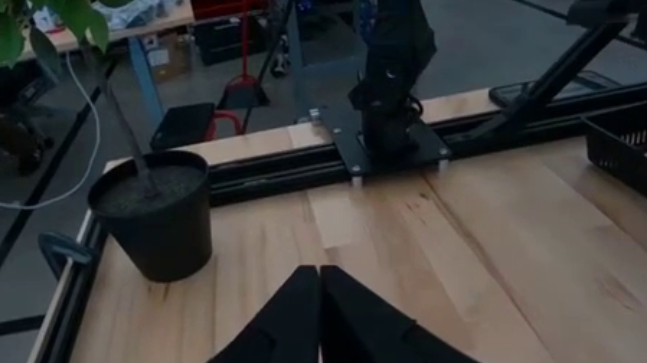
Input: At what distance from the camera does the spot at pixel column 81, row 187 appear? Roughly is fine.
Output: About 239 cm.
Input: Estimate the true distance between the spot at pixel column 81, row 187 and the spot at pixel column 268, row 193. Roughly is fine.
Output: About 219 cm.
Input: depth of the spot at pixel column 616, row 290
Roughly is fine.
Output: About 40 cm.
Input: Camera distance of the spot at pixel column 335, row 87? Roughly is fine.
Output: About 291 cm.
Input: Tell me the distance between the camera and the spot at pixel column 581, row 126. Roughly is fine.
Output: About 61 cm.
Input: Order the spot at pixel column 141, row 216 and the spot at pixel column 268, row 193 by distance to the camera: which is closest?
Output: The spot at pixel column 141, row 216.
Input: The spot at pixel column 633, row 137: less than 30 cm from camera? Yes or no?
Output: No.
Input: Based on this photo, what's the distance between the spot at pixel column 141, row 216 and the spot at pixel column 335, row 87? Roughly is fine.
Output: About 259 cm.
